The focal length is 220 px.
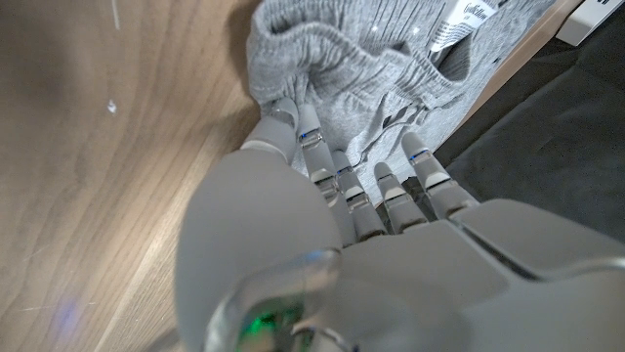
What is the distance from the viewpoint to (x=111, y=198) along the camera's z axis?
0.124 meters

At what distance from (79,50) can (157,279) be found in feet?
0.657

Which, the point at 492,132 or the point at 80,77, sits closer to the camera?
the point at 80,77

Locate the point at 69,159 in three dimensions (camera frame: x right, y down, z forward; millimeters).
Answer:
(-110, -11, 98)

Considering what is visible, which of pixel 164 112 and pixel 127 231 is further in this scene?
pixel 127 231

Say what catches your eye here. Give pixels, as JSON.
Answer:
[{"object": "bunched elastic waistband", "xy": [353, 67]}]

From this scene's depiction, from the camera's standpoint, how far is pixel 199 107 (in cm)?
11.6

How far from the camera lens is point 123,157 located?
11.2 centimetres

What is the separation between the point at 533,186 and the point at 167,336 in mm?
789

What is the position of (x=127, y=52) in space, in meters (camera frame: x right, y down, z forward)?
(-0.072, -0.048, 0.084)

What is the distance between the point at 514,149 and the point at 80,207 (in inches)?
29.30

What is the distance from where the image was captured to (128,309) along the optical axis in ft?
0.721

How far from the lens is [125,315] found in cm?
22.5

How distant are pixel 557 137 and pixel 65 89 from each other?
760 mm

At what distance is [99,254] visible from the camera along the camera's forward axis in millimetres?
148

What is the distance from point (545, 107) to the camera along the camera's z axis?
0.499 m

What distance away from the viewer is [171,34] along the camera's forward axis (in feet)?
0.286

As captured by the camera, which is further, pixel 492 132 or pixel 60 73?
pixel 492 132
